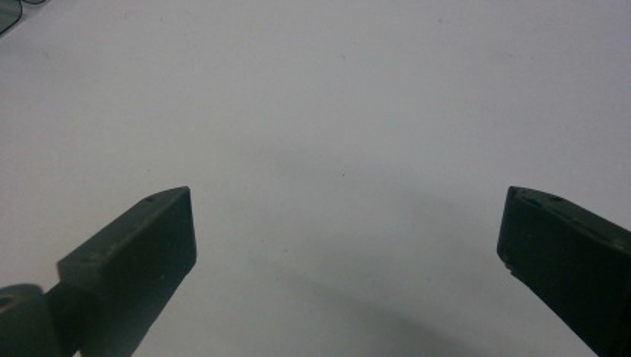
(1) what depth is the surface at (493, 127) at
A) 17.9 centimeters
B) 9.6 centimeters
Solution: A
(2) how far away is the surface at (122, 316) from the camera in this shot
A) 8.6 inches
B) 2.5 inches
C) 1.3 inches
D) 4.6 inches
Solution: B
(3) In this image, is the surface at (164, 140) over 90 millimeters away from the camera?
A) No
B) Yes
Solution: B
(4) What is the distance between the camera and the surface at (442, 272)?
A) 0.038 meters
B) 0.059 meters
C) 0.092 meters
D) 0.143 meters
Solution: D
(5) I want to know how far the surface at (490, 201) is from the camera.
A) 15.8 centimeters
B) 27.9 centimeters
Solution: A
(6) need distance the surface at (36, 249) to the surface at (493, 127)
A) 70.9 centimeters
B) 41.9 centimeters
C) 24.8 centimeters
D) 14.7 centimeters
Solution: C
